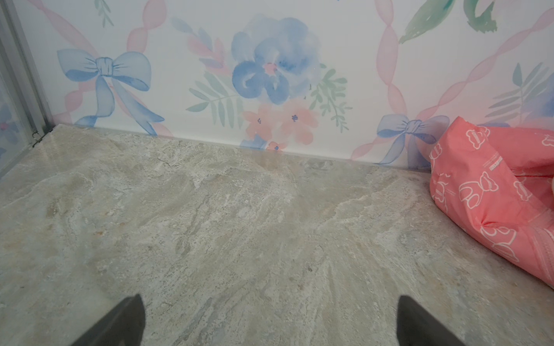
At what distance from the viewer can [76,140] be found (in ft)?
1.35

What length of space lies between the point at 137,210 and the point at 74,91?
0.26 metres

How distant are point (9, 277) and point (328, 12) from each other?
0.50m

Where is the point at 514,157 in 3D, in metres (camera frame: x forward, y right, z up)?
(0.470, 0.416, 0.026)

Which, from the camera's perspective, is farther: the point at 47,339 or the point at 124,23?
the point at 124,23

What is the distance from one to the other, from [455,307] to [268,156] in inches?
13.14

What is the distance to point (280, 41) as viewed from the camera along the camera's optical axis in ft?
1.34

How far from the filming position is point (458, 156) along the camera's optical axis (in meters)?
0.44

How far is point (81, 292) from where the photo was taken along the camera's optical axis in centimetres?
26.0

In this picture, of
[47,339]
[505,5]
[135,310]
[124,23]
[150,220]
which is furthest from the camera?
[505,5]

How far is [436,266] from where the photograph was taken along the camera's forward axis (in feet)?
1.25

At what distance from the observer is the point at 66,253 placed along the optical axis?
28.3 centimetres

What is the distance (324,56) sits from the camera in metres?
0.43

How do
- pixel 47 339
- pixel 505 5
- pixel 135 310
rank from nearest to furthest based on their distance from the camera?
pixel 135 310 < pixel 47 339 < pixel 505 5

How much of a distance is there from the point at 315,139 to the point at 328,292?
284 millimetres

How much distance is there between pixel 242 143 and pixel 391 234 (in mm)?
301

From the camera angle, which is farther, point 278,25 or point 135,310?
point 278,25

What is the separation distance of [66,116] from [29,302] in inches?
13.06

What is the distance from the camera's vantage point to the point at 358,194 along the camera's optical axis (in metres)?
0.46

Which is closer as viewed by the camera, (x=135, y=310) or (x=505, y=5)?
(x=135, y=310)

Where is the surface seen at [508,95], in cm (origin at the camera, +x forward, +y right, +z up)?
(50.0, 43.7, 13.9)

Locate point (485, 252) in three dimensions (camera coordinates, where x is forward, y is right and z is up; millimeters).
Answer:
(419, 322, -114)

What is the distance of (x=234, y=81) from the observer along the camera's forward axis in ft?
1.45
